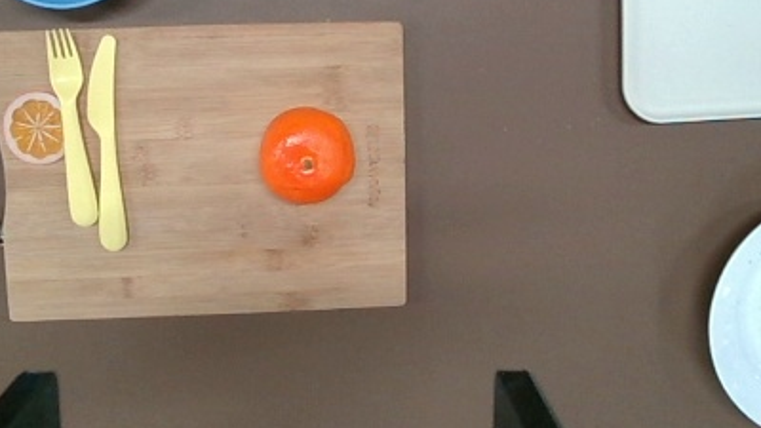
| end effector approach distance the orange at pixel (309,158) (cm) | 38.4 |
